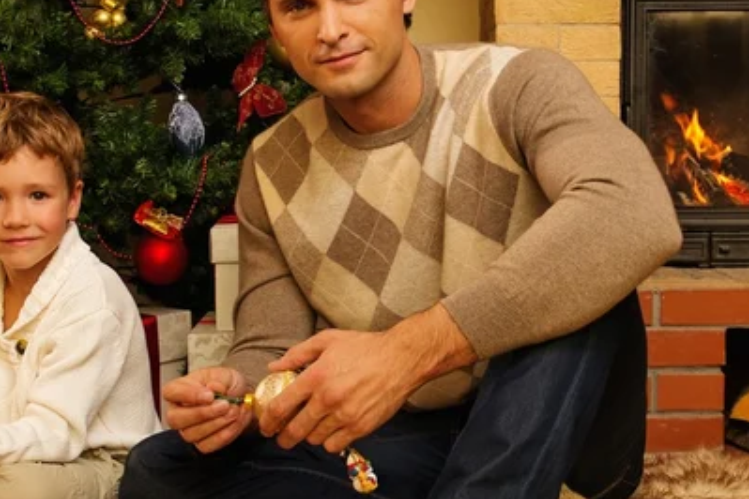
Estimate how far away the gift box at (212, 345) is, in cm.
208.4
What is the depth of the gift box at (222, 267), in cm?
214.3
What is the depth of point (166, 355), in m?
2.205
